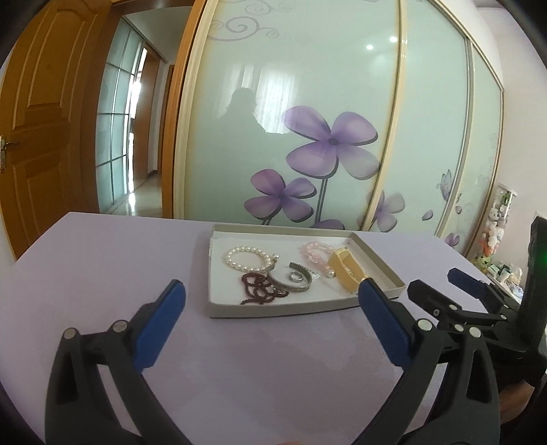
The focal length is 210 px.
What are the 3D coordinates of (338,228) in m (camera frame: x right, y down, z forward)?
(0.301, 0.024, 0.923)

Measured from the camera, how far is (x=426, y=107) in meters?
0.749

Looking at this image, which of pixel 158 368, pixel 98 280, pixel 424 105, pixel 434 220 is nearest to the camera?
pixel 158 368

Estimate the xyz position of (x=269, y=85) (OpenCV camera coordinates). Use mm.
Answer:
(-11, -467, 601)

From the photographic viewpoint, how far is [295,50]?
551 mm

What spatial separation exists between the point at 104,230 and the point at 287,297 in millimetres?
362

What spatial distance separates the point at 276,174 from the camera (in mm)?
753

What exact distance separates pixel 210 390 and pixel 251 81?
30.12 inches

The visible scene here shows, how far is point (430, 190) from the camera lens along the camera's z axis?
1.003 m

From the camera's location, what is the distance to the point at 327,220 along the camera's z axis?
2.915 feet

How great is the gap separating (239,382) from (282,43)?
86.2 cm

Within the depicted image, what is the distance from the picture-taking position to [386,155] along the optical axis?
0.793 meters

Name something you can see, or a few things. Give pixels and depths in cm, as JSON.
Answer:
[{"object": "lilac tablecloth", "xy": [102, 267], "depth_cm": 23.2}]

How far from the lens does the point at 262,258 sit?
0.340 meters

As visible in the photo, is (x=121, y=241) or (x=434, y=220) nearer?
(x=121, y=241)

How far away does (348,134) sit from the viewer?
0.734m

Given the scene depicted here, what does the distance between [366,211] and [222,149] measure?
26.90 inches

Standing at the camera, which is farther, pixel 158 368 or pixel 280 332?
pixel 280 332
